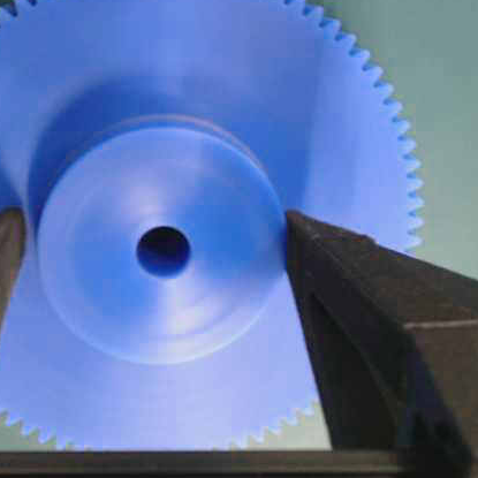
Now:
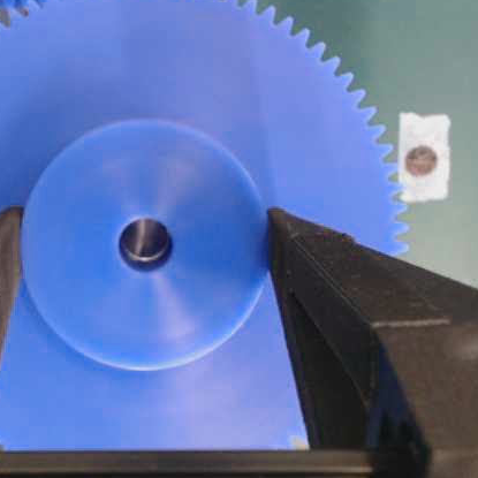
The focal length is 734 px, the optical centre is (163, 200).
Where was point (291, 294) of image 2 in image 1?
on the gripper
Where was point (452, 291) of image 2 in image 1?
on the gripper
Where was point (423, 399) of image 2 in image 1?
on the gripper
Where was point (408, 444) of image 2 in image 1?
on the gripper
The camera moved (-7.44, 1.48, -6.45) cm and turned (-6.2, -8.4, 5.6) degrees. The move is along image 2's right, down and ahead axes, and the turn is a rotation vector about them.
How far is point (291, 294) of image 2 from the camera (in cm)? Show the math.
Same point in image 1: it moves with the camera, so can't triangulate
Depth by eye ≈ 14.3 cm
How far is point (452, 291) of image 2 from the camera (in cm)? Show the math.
Same point in image 1: it moves with the camera, so can't triangulate
Depth by eye ≈ 10.6 cm
